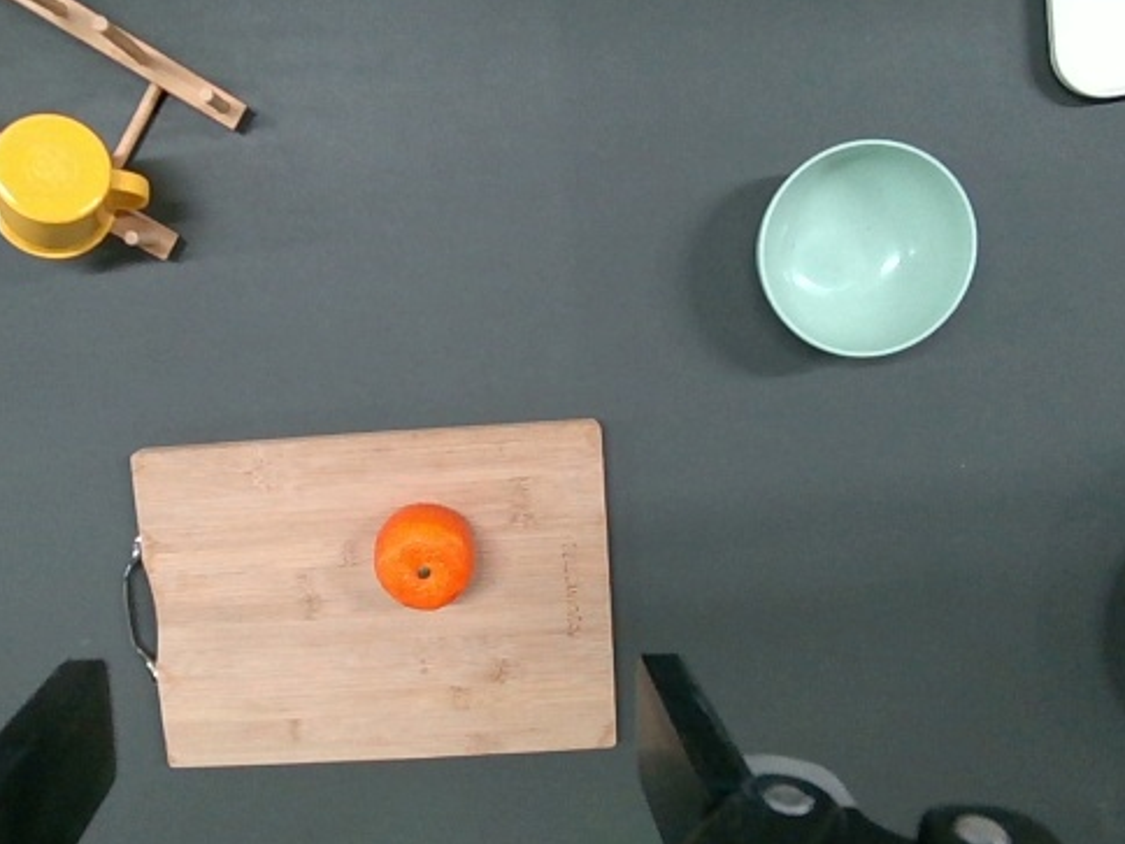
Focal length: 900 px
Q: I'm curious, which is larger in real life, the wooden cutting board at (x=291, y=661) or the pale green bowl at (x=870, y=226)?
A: wooden cutting board
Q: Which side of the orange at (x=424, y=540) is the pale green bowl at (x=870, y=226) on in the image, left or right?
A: right
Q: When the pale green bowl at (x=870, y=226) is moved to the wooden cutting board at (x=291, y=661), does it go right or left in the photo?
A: left
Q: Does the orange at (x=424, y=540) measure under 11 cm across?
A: Yes.
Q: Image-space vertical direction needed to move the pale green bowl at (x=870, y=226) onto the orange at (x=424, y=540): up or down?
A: down
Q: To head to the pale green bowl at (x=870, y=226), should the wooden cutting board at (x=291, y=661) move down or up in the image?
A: up
